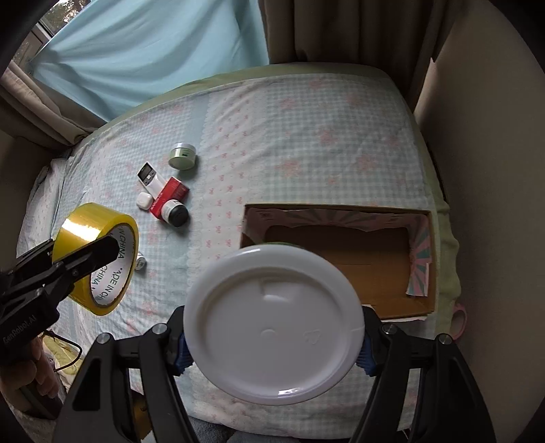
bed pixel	<307, 136>
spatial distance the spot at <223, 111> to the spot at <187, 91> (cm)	22
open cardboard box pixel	<341, 259>
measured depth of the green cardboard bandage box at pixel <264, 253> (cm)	Not found
